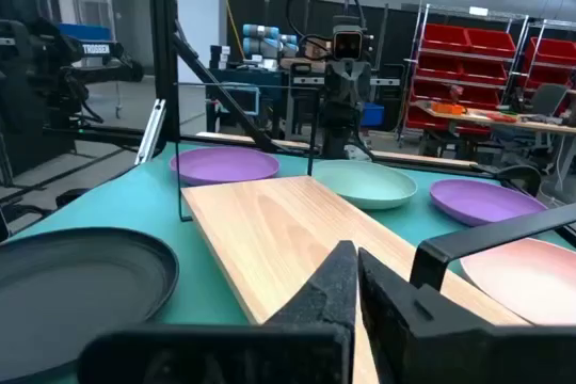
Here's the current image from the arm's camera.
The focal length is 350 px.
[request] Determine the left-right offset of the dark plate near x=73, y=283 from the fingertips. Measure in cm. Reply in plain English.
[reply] Lining my fingers up with the dark plate near x=73, y=283 takes a sideways move of 24.1 cm to the left.
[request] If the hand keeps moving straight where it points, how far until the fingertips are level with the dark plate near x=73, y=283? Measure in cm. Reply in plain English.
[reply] Only counting the approach direction, the dark plate near x=73, y=283 is forward of the fingertip plane by 17.4 cm.
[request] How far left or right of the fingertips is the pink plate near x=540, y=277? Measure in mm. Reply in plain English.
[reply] The side offset from the fingertips to the pink plate near x=540, y=277 works out to 252 mm to the right.
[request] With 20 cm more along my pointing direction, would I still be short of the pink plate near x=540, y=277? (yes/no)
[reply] yes
